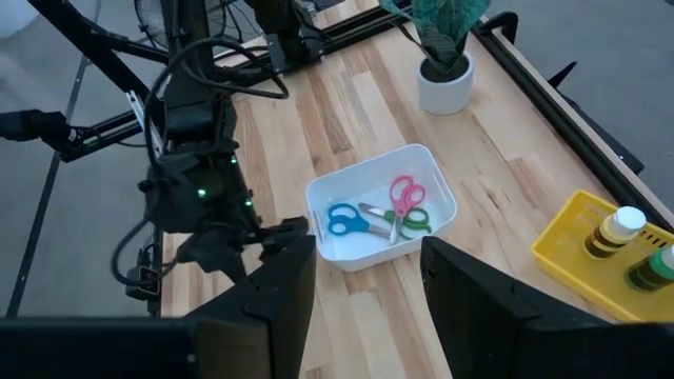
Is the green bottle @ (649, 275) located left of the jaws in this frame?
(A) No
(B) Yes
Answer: A
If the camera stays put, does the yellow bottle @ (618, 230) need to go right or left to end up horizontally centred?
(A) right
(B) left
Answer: B
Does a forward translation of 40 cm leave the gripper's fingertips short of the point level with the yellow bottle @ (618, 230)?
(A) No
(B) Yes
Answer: A
